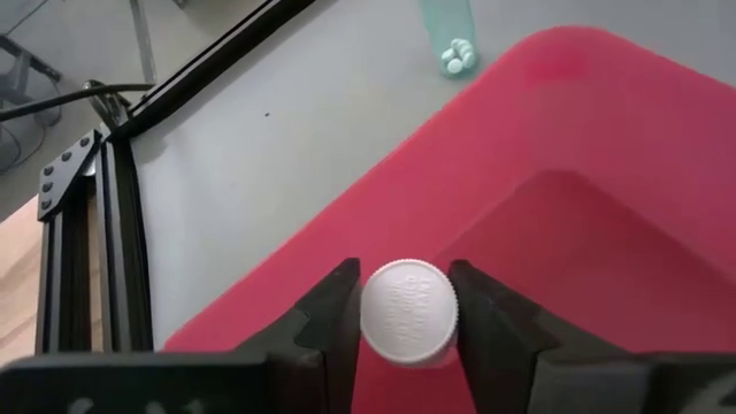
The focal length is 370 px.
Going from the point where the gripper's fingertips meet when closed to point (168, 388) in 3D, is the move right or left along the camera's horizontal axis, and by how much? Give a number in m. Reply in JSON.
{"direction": "left", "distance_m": 0.030}

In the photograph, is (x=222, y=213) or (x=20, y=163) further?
(x=20, y=163)

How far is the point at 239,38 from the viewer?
0.30 m

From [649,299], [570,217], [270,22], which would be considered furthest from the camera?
[270,22]

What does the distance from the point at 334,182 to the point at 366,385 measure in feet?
0.35

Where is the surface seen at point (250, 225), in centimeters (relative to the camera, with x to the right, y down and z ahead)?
(-7.3, 0.9, 22.4)

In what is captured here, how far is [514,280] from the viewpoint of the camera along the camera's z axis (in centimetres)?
15.0

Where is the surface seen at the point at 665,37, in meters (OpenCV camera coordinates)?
(0.133, -0.078, 0.166)

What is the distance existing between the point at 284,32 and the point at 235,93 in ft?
0.21

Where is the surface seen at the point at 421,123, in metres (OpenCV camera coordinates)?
(0.028, -0.048, 0.205)

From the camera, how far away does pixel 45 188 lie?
297mm

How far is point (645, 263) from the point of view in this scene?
0.13 m

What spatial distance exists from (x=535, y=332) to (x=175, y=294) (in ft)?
0.71

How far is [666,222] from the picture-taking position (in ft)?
0.44

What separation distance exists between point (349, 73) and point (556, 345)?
0.22 metres

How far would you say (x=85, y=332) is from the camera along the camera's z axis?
23.6 centimetres

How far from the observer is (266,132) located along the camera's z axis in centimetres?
25.5

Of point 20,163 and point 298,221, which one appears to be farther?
point 20,163

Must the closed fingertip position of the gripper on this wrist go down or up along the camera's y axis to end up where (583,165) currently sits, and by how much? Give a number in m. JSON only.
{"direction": "up", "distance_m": 0.038}

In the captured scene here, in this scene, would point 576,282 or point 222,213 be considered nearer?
point 576,282

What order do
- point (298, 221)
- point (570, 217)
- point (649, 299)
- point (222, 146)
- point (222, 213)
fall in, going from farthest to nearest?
1. point (222, 146)
2. point (222, 213)
3. point (298, 221)
4. point (570, 217)
5. point (649, 299)

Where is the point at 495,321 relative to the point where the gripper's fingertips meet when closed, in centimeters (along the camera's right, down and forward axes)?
(1.5, 0.3, -3.6)

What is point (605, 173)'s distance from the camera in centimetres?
14.6

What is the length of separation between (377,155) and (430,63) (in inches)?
2.58

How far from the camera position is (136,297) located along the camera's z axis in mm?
221

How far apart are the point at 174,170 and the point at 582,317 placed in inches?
10.85

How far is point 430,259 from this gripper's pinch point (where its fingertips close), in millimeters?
60
